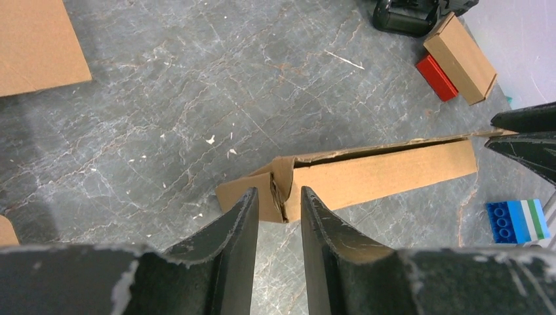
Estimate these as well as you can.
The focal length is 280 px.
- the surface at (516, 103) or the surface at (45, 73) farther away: The surface at (516, 103).
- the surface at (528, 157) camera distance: 22.7 cm.
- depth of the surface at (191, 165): 27.6 cm.
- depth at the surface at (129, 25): 28.3 cm.
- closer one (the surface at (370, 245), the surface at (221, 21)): The surface at (370, 245).
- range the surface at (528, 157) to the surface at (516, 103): 48.7 cm.
